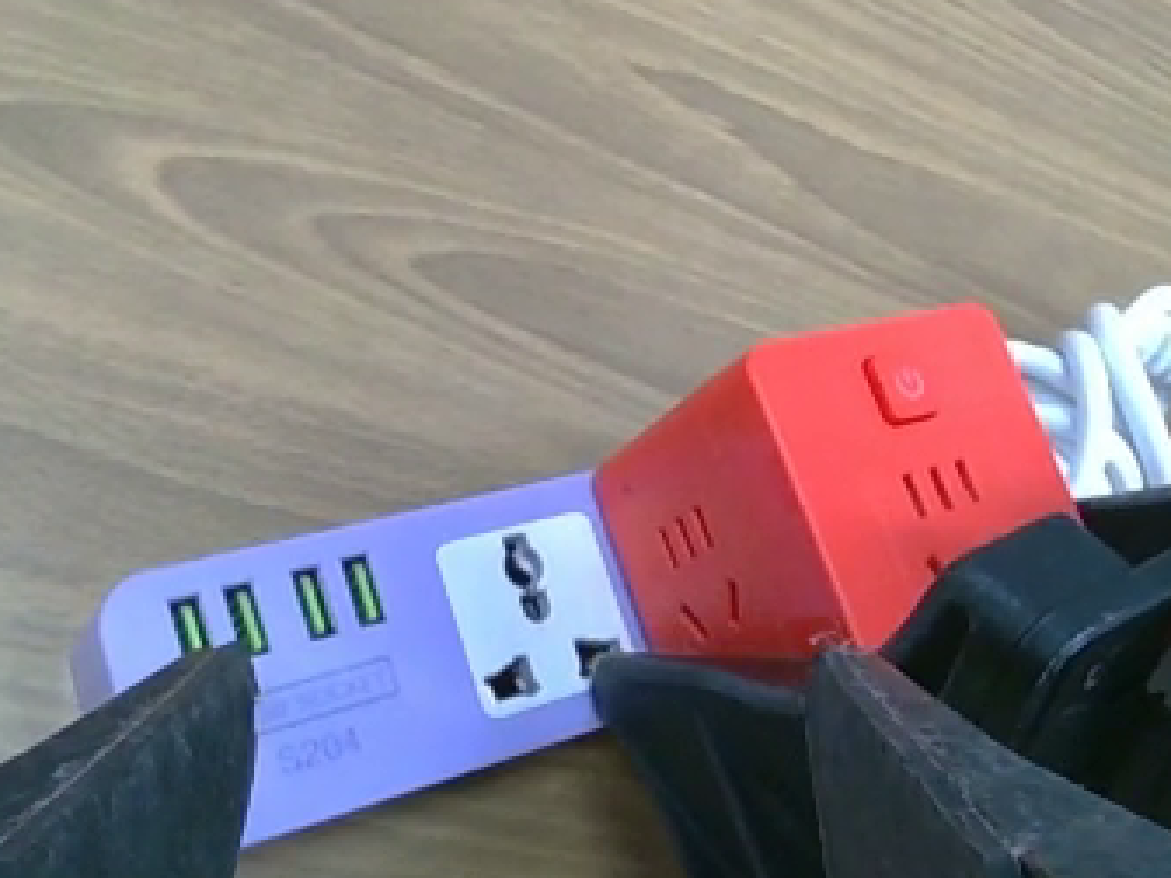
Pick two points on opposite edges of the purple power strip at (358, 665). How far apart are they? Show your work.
Real span ≈ 4.8 cm
Opposite edges: (320, 531), (396, 796)
Span in the image = √((396 - 320)² + (796 - 531)²) = 276 px
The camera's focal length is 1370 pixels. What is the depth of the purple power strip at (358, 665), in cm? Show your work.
Distance from the camera = focal length × real span / span in the image = 1370 × 4.8 / 276 = 23.8 cm
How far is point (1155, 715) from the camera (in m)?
0.165
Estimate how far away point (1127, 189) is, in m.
0.421
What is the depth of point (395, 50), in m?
0.313
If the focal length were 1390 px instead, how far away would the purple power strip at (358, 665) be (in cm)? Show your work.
Distance from the camera = focal length × real span / span in the image = 1390 × 4.8 / 276 = 24.2 cm
